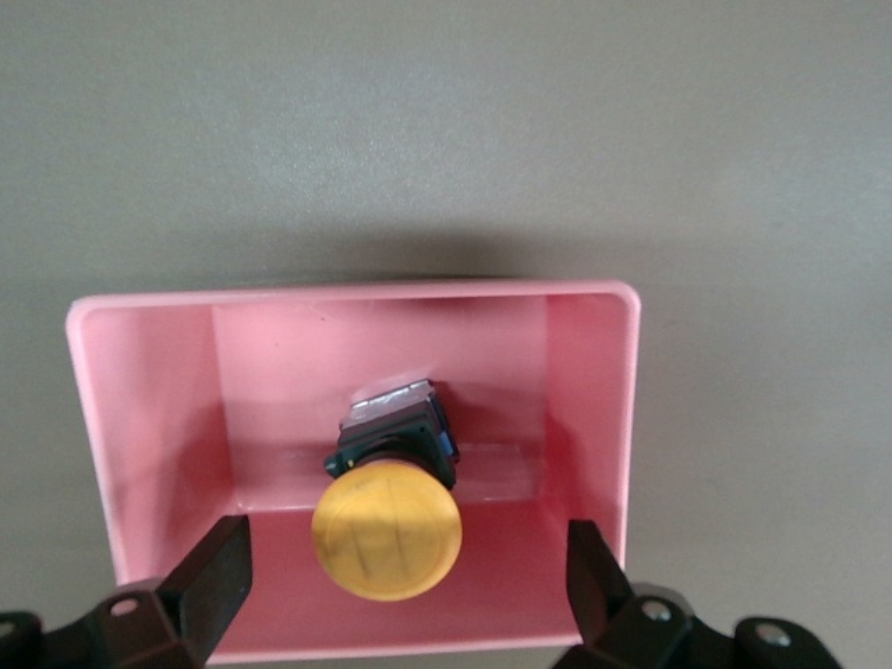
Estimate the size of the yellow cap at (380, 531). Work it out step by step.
True span: about 3.7 cm
Edges: (312, 531), (460, 531)
Span in the image = 460 - 312 = 148 px
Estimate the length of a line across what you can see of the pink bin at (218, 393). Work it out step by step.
True span: about 14.2 cm
Edges: (99, 482), (629, 459)
Span in the image = sqrt((629 - 99)^2 + (482 - 459)^2) = 530 px
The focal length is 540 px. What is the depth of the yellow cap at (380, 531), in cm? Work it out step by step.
Depth = focal length * true span / span in the image = 540 * 3.7 / 148 = 13.5 cm
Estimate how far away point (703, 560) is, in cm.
23.6
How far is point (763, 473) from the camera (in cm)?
22.8
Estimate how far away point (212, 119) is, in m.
0.187
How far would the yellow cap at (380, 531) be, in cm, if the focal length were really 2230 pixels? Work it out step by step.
Depth = focal length * true span / span in the image = 2230 * 3.7 / 148 = 55.8 cm
